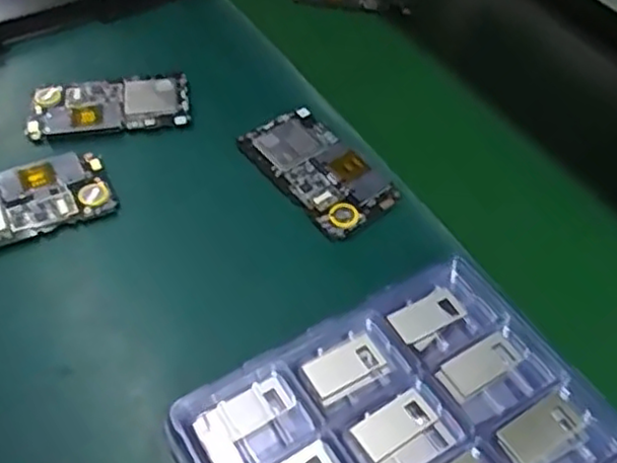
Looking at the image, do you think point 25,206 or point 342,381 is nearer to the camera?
point 342,381

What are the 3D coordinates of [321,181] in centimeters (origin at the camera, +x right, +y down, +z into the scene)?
(0.9, -3.7, 51.9)

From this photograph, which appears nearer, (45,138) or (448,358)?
(448,358)

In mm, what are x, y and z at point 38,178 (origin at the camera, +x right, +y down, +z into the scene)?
(-196, -38, 511)

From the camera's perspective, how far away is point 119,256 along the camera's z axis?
1.565 feet

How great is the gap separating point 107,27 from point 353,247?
32.8 centimetres

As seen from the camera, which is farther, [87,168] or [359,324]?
[87,168]

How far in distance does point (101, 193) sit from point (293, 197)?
13.8 centimetres

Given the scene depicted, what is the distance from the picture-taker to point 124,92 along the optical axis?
57.8 centimetres

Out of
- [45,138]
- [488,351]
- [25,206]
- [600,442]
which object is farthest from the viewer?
[45,138]

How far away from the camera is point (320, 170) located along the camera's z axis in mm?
524

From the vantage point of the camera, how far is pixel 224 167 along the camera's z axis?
531 mm

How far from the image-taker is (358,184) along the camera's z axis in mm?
513

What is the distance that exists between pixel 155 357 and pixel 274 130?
0.211 m

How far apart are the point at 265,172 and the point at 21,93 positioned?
0.733 feet

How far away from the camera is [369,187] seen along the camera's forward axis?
51.2 centimetres

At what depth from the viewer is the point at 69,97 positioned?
573 millimetres

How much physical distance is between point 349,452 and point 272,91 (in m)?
0.318

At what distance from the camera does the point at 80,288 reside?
45.6 cm

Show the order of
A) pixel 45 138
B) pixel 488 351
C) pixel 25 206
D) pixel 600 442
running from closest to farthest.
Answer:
pixel 600 442 → pixel 488 351 → pixel 25 206 → pixel 45 138

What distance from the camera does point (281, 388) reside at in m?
0.390

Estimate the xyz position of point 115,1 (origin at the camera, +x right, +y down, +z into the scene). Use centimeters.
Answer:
(-18.0, -21.4, 65.5)

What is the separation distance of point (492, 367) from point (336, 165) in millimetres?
199
